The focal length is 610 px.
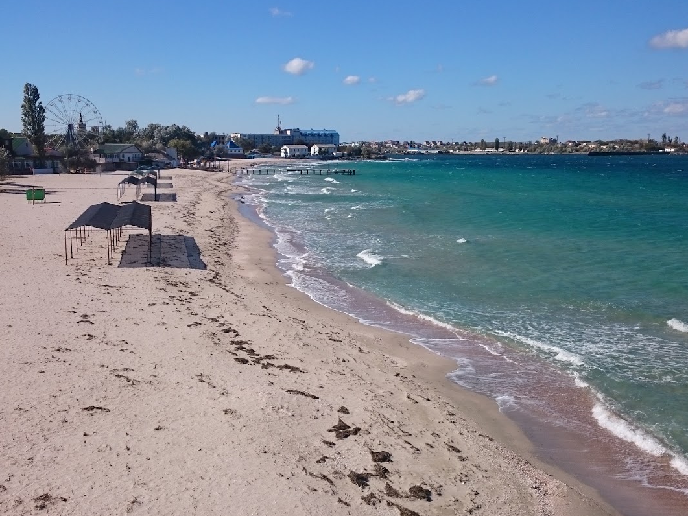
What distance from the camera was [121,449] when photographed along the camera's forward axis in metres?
9.04

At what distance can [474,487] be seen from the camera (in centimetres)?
916

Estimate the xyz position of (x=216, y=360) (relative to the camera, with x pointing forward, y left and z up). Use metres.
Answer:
(13.12, 2.74, -2.21)

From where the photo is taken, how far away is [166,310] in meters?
16.7

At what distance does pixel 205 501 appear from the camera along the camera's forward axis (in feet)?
26.0

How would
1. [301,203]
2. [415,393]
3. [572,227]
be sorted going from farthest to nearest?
1. [301,203]
2. [572,227]
3. [415,393]

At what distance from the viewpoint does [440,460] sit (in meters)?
9.81

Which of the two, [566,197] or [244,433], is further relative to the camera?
[566,197]

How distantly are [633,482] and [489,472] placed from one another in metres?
2.46

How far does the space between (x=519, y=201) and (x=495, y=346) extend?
4347 centimetres

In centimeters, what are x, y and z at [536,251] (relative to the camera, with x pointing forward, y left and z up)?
(3046, -949, 33)

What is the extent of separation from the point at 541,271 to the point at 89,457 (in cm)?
2066

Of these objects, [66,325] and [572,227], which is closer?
[66,325]

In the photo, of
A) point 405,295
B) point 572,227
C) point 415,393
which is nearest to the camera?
point 415,393

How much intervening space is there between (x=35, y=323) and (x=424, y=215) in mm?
34793

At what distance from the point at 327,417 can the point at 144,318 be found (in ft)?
23.1

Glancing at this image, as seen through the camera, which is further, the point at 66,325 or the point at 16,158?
the point at 16,158

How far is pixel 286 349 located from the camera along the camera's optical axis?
47.2 ft

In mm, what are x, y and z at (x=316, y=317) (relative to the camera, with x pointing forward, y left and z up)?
(17991, 826, -1770)

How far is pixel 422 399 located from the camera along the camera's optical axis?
40.6ft

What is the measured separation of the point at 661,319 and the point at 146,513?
16.4 metres

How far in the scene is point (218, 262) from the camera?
25.4 meters

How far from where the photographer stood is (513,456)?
10497 millimetres
